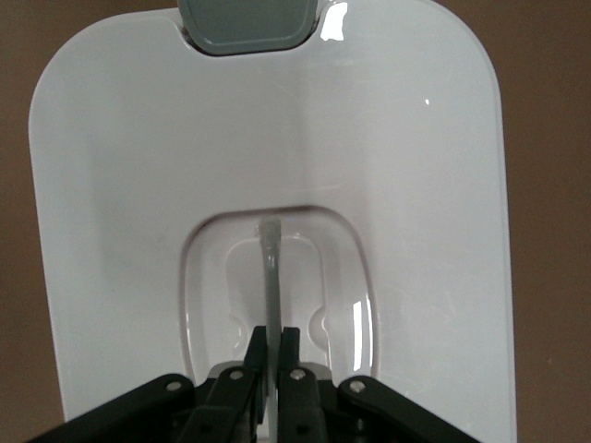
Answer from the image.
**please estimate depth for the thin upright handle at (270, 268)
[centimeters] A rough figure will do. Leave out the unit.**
17

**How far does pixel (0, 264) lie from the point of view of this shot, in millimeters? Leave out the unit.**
339

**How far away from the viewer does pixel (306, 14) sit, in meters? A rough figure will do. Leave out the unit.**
0.16

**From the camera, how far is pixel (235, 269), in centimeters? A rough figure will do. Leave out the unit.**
18

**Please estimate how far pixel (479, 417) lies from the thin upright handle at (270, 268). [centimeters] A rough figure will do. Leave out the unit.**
13

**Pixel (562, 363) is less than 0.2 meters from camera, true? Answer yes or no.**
no

